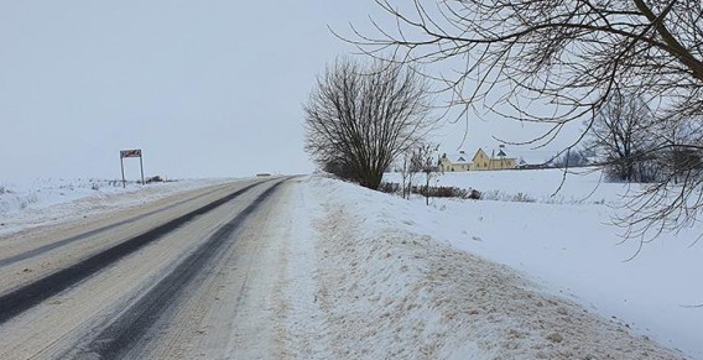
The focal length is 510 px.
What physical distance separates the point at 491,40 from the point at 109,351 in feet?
13.5

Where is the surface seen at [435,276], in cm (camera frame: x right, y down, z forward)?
(94, 108, 574)

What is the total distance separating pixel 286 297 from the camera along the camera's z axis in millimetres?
6295

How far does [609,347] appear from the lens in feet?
13.6

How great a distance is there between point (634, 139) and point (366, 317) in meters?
3.72

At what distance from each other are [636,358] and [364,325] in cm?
242

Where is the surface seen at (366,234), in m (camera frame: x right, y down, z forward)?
(0.27, 0.95, 8.96)

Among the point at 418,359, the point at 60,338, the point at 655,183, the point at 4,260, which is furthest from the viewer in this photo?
the point at 4,260

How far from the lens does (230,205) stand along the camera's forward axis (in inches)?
703

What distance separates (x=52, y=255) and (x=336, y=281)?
530cm

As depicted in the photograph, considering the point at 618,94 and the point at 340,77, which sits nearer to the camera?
the point at 618,94

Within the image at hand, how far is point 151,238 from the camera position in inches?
423

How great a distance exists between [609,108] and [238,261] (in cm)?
586

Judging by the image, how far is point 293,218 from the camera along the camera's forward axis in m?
13.8

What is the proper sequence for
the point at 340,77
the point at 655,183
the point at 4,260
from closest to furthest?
the point at 655,183
the point at 4,260
the point at 340,77

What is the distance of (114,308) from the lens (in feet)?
19.1

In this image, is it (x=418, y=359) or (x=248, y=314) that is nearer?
(x=418, y=359)

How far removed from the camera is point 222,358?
4457mm

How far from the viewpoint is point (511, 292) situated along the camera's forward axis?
18.7 ft

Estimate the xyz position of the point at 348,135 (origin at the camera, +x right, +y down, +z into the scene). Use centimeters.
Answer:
(-16, -240, 2760)

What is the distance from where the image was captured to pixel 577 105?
156 inches

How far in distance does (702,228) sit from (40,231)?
20.5 meters
